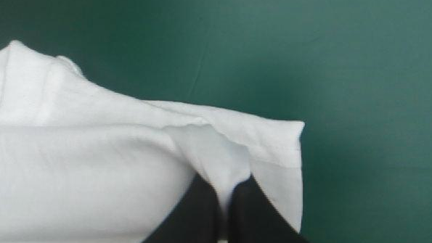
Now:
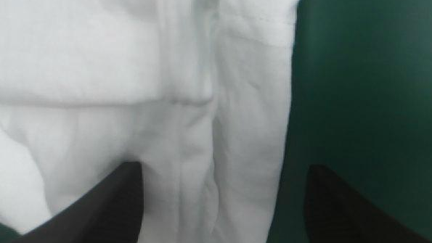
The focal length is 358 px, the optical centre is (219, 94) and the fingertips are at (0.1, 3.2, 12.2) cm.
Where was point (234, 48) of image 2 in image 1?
[254, 169]
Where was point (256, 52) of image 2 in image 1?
[274, 172]
